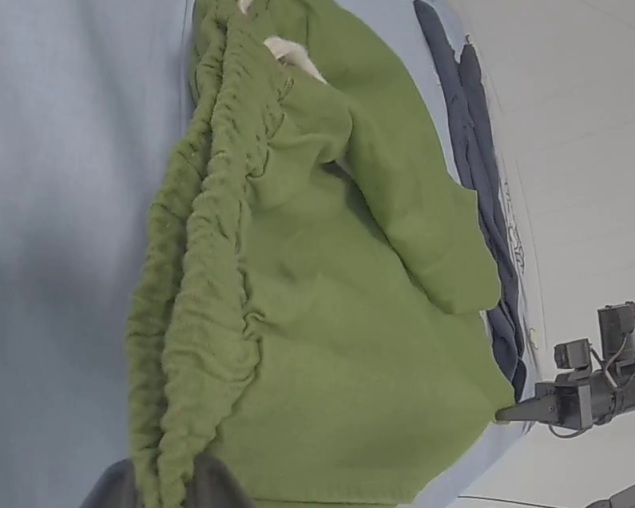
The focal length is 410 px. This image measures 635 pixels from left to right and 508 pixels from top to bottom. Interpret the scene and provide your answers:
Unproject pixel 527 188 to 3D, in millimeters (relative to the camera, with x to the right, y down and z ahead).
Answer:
(537, -160, 1056)

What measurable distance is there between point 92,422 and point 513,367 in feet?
2.09

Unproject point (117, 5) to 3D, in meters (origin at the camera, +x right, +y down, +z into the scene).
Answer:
(-0.084, -0.117, 0.158)

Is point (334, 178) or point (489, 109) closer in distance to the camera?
point (334, 178)

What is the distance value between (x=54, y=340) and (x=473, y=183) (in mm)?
684

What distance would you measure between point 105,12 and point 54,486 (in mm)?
194

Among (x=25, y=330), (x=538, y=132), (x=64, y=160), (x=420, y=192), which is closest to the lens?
(x=25, y=330)

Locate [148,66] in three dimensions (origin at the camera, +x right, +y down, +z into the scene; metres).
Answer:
(-0.072, -0.087, 0.168)

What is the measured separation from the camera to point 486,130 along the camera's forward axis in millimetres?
844

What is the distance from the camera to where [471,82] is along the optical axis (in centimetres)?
85.7

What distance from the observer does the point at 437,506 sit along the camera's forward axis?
1.217 ft

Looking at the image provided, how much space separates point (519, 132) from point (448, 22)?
334 millimetres

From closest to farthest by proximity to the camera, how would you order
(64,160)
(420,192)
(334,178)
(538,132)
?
(64,160) < (334,178) < (420,192) < (538,132)

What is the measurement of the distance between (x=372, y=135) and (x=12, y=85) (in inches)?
7.56

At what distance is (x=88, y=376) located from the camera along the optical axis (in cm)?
11.8

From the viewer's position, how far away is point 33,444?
0.319ft

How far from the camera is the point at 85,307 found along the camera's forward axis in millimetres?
122

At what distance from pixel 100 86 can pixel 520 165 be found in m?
1.13

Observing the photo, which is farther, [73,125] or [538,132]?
[538,132]

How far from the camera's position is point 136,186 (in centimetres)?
15.0

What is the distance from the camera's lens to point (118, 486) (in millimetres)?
70

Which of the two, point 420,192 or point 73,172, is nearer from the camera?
point 73,172

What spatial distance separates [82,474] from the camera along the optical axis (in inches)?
4.29
